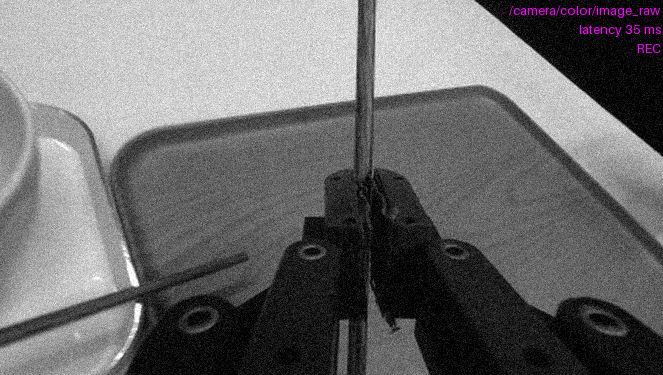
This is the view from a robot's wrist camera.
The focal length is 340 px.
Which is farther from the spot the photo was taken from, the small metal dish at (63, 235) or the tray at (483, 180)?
tray

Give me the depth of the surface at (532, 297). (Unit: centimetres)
22.6

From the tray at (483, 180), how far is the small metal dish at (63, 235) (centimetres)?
28.5

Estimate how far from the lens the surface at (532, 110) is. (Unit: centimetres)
40.1

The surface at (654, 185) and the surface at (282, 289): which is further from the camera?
surface at (654, 185)

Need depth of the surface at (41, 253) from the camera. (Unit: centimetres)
15.1

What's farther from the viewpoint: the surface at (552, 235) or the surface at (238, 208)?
surface at (552, 235)

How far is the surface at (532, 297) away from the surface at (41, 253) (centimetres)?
27.8

